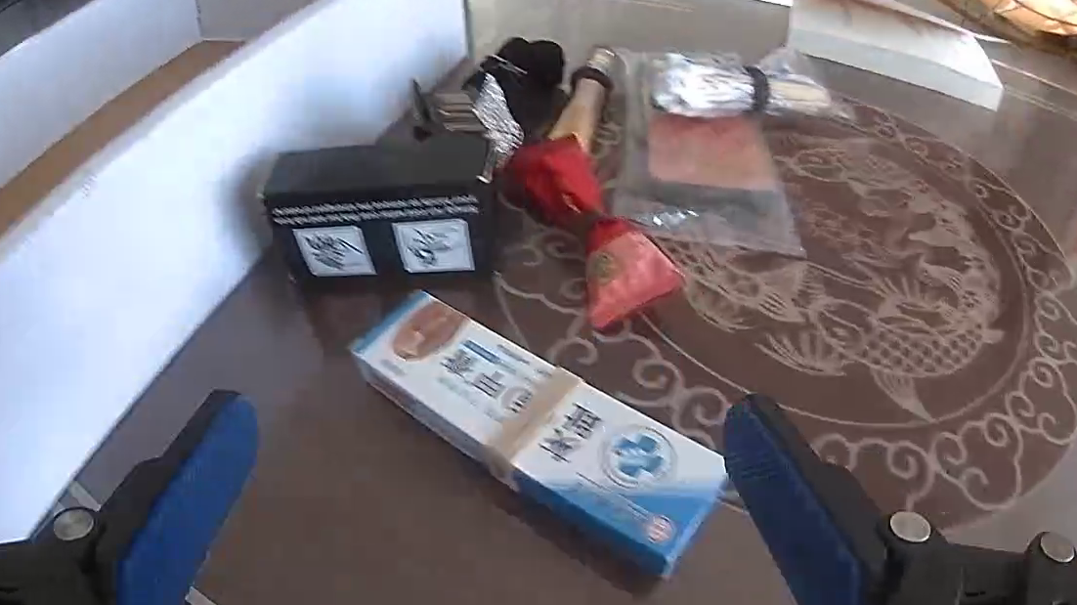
depth at the black rectangular box seen at 379,224 (millimeters): 252
farther from viewpoint the glossy brown patterned table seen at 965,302 vs the long white-and-blue cardboard box seen at 536,424: glossy brown patterned table
true length of the black rectangular box seen at 379,224 (millimeters): 98
the black rectangular box seen at 379,224 physical width (millimeters): 59
camera depth of the white-walled tray (millimeters): 208
